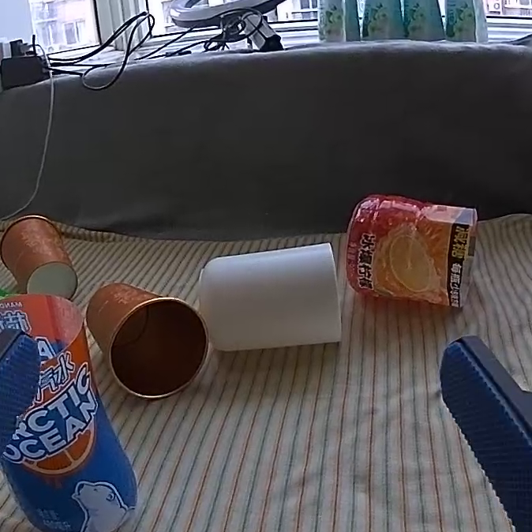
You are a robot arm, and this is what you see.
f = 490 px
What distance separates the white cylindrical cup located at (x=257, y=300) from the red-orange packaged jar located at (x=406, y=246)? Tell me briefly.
~11.5 centimeters

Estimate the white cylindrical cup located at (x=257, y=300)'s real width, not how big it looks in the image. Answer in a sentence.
That'd be about 6.6 centimeters.

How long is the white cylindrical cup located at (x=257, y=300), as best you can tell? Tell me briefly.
9.3 centimeters.

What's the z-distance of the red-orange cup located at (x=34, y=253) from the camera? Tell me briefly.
Around 41.8 centimeters.

